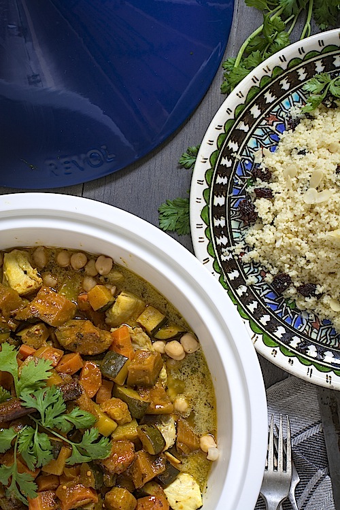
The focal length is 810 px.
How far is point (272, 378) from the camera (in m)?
0.666
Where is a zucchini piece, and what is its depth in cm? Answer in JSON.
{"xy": [132, 400], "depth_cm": 58.1}
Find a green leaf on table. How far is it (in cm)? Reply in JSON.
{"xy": [175, 216], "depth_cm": 66.3}
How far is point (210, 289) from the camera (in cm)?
56.4
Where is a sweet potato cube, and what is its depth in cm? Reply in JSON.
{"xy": [48, 308], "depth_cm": 59.1}
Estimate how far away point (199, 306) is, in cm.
57.2
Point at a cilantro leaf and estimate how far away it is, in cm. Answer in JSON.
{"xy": [90, 448], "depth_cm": 54.7}
